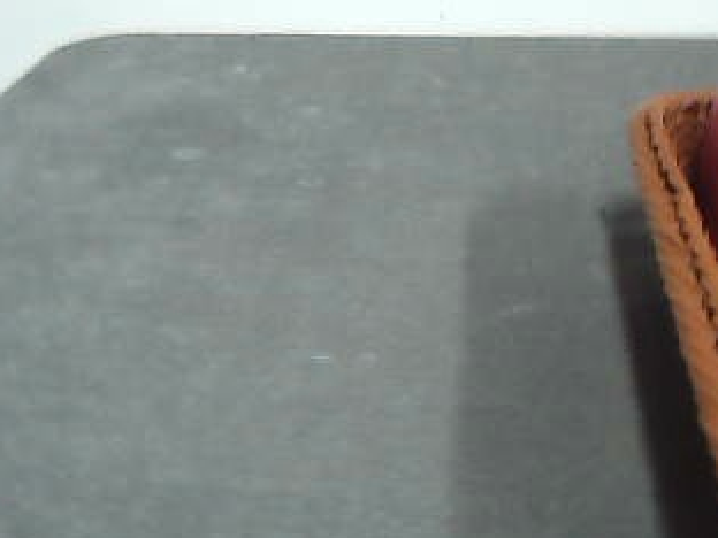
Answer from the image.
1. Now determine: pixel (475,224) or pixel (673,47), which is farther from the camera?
pixel (673,47)
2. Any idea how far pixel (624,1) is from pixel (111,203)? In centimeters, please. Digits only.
38.1
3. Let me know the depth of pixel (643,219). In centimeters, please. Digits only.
47.1
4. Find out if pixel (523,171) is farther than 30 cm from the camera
Yes.
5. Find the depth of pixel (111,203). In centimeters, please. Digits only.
49.3
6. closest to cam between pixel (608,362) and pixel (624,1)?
pixel (608,362)
